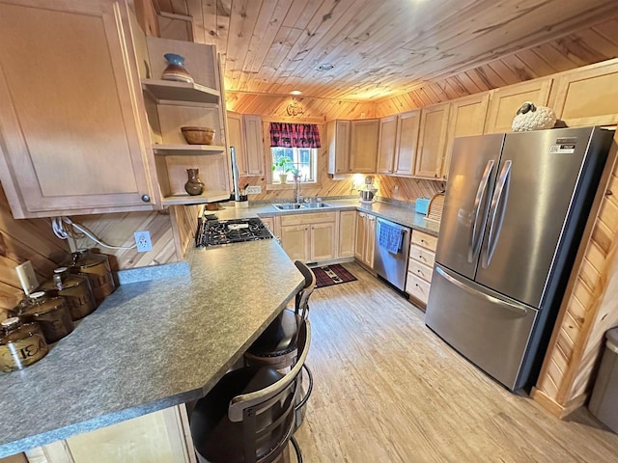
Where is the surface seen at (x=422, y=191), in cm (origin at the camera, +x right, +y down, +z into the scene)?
(152, -54, 345)

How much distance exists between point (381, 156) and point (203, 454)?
147 inches

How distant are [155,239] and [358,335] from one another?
1.91m

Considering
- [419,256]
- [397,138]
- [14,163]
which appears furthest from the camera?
[397,138]

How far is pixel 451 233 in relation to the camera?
2.14 m

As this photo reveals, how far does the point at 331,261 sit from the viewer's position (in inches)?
159

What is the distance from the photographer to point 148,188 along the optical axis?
114cm

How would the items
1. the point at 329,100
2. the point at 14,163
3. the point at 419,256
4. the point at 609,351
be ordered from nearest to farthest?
the point at 14,163 < the point at 609,351 < the point at 419,256 < the point at 329,100

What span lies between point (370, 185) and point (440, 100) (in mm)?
1497

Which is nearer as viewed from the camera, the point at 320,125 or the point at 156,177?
the point at 156,177

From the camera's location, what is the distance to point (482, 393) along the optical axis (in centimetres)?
185

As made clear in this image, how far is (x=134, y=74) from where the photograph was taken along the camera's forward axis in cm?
105

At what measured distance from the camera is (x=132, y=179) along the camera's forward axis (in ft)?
3.65

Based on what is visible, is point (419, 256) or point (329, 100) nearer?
point (419, 256)

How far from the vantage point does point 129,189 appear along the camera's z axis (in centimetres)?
111

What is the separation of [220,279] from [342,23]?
76.1 inches

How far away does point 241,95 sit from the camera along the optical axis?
3.62 m

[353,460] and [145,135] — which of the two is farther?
[353,460]

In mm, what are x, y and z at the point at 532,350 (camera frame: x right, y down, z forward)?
(1523, 812, 1749)

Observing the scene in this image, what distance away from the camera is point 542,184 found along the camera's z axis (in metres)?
1.54

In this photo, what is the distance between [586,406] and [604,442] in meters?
0.25

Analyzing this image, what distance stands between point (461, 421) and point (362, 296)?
5.17 ft

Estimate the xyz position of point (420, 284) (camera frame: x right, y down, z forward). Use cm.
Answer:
(120, 57, 277)
